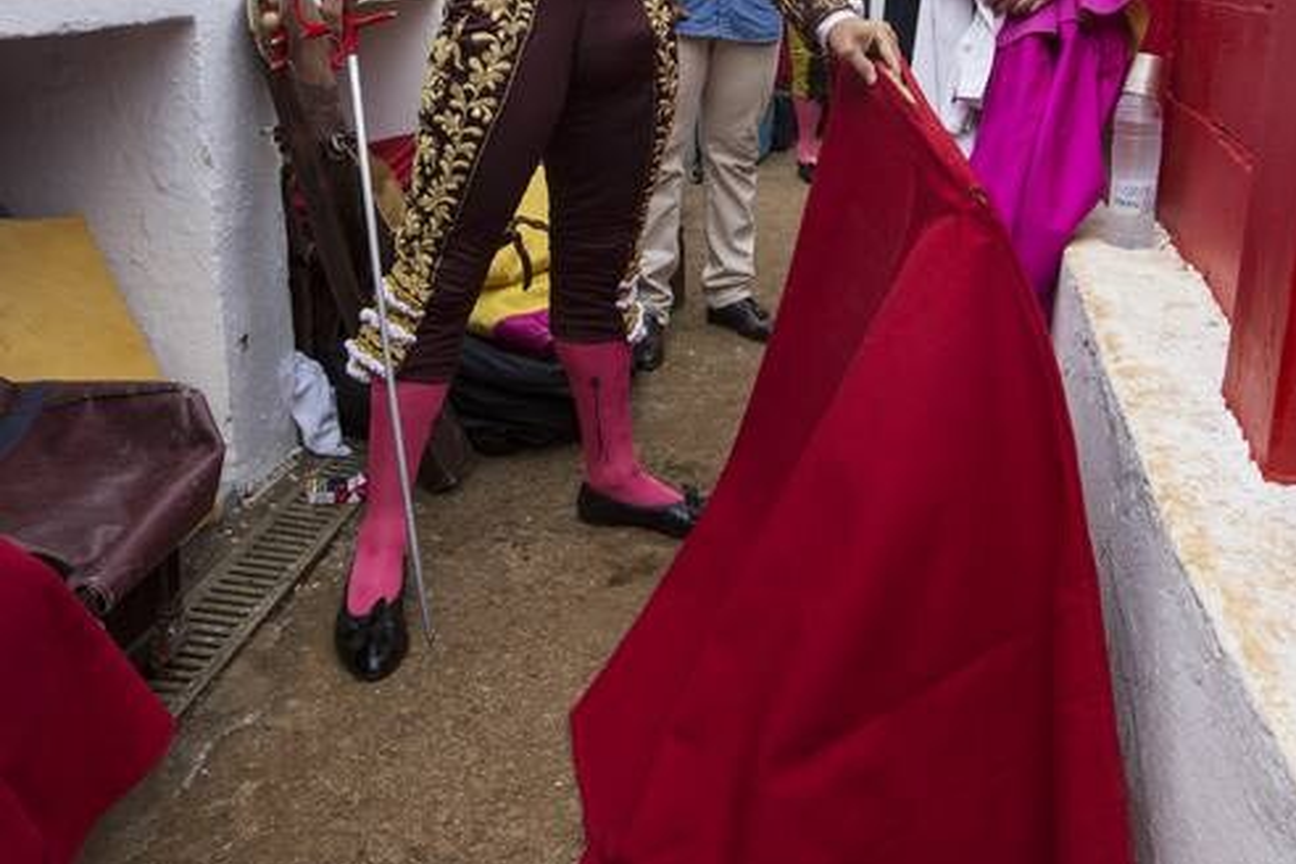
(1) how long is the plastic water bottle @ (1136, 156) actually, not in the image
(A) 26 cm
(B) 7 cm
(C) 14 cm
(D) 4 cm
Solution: (A)
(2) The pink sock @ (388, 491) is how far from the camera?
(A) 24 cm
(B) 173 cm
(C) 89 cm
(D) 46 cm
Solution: (B)
